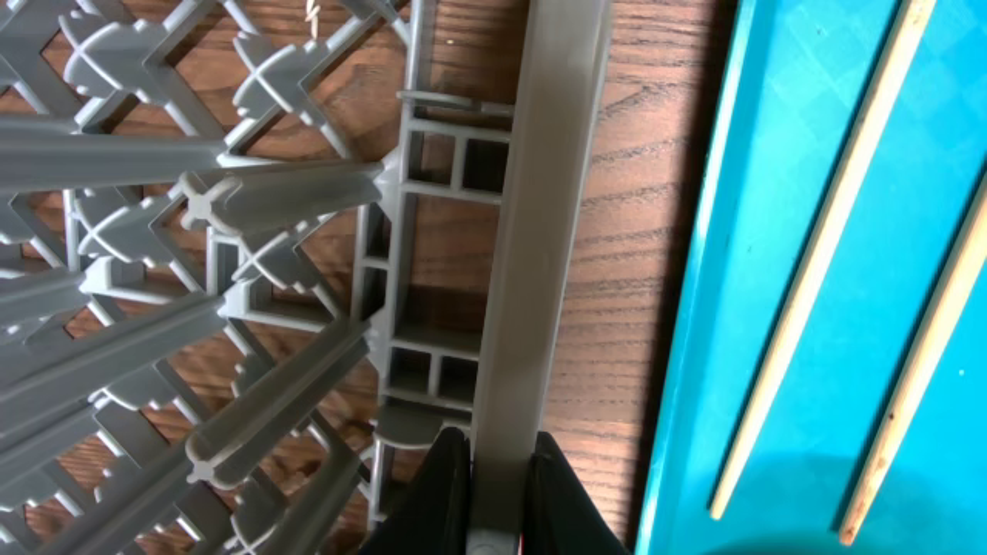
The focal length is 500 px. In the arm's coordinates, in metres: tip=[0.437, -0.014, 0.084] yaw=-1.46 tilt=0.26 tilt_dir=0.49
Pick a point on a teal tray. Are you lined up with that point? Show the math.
Teal tray: at (807, 40)
Where the gripper would land: (490, 456)
Offset right in the picture ~ 0.086 m
Offset up in the picture ~ 0.092 m
Picture right, in the arm's axes = (cos(yaw), sin(yaw)) = (cos(-1.46), sin(-1.46)) = (0.111, -0.994)
Picture up, in the arm's axes = (-sin(yaw), cos(yaw)) = (0.994, 0.111)
Move = offset right * picture right + offset up * picture up = 0.086 * (0.111, -0.994) + 0.092 * (0.994, 0.111) = (0.101, -0.075) m
New position = tip + move = (0.437, -0.014) + (0.101, -0.075) = (0.538, -0.089) m
Distance to move = sqrt(0.101**2 + (-0.075)**2) = 0.126 m
Lined up (within 0.02 m)? 0.126 >= 0.02, so no
